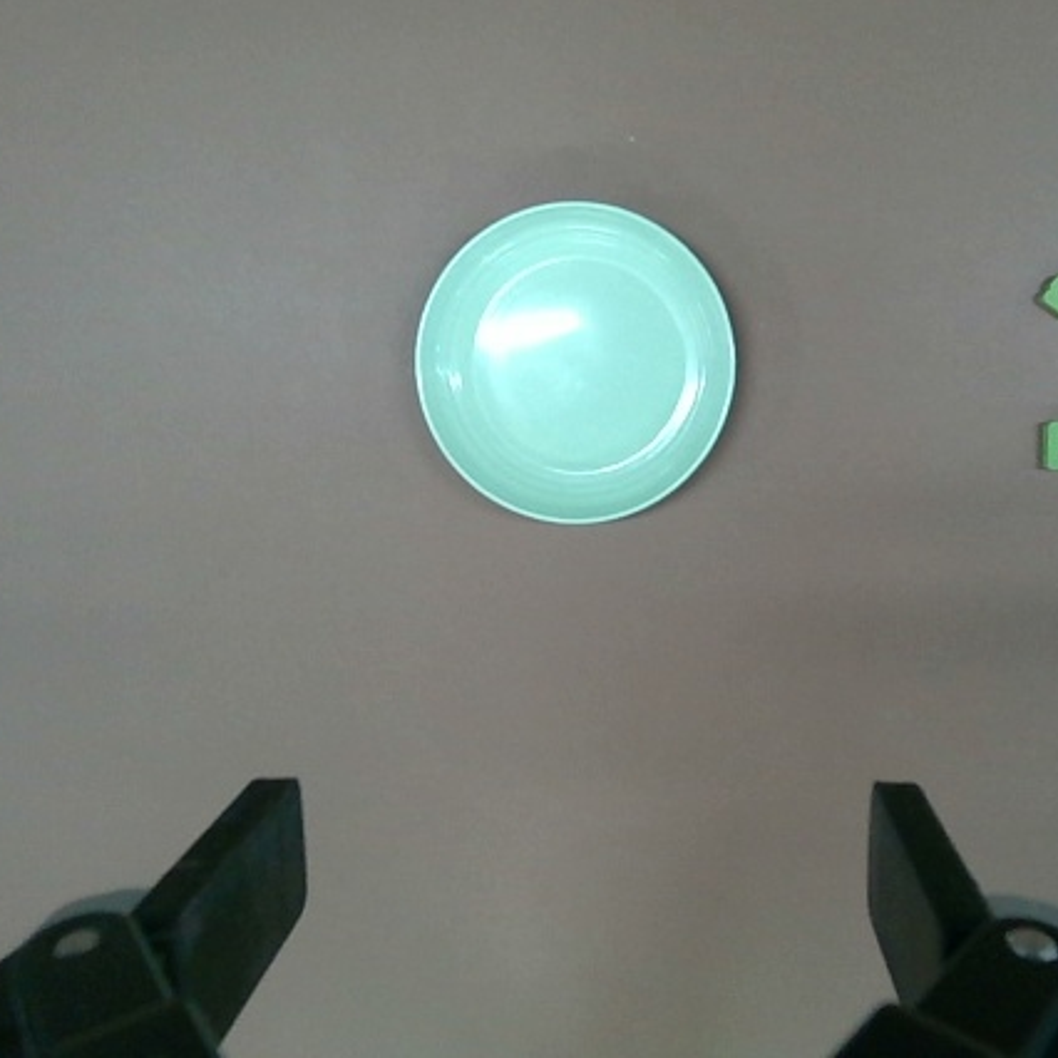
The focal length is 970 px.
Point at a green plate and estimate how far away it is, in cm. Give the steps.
Pixel: (574, 331)
Opposite edges: (462, 250), (689, 476)
Span in the image = √((689 − 462)² + (476 − 250)²) = 320 px
Physical span ≈ 20.0 cm
Distance = focal length × physical span / span in the image = 970 × 20.0 / 320 = 60.6 cm
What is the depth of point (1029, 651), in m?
0.634
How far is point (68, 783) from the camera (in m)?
0.665
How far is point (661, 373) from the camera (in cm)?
62.0
